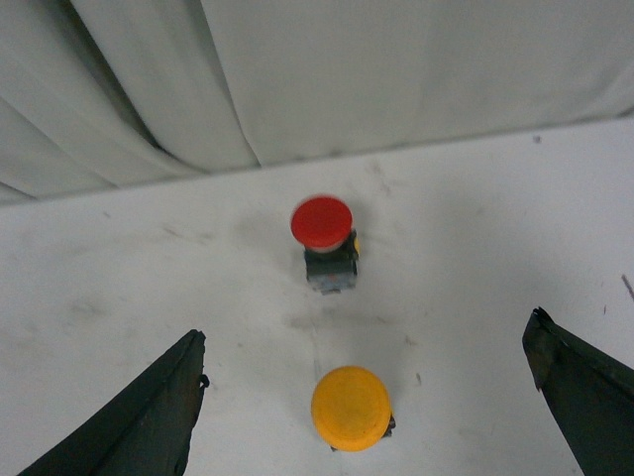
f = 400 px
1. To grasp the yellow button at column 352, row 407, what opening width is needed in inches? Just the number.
1.5
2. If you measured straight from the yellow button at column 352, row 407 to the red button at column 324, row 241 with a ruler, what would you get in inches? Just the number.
3.7
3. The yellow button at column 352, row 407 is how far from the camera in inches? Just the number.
7.3
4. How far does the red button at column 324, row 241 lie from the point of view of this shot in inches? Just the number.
9.2
